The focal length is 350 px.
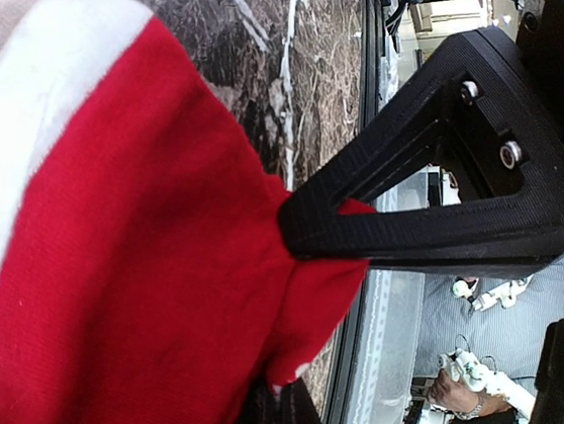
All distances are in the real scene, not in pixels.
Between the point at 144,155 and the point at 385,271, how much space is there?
250mm

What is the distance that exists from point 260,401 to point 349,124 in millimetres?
163

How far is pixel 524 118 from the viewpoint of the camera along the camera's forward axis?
0.07m

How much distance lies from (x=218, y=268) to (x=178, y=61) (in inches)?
1.82

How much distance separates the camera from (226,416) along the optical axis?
7.1 cm

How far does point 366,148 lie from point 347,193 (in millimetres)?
13

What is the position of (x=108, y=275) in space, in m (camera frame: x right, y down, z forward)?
(-0.030, 0.011, 0.054)

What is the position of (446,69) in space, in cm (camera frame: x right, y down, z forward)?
(4.6, -4.0, 8.4)

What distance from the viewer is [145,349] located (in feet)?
0.20

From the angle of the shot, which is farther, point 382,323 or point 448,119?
point 382,323

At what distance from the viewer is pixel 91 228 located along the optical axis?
5.0 centimetres

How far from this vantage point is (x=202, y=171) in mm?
73

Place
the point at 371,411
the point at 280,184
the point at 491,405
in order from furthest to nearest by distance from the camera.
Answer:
the point at 491,405
the point at 371,411
the point at 280,184

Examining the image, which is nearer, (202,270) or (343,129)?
(202,270)

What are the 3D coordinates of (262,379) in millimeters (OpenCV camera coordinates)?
(-5, 43, 82)

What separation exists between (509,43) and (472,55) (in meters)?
0.01

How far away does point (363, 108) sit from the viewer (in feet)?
0.75

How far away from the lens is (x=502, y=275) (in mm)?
92

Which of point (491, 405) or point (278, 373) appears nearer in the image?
point (278, 373)

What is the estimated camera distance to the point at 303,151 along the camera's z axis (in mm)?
141

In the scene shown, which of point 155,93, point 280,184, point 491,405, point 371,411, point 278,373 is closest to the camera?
point 155,93

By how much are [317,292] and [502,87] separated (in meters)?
0.07

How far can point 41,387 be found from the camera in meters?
0.04
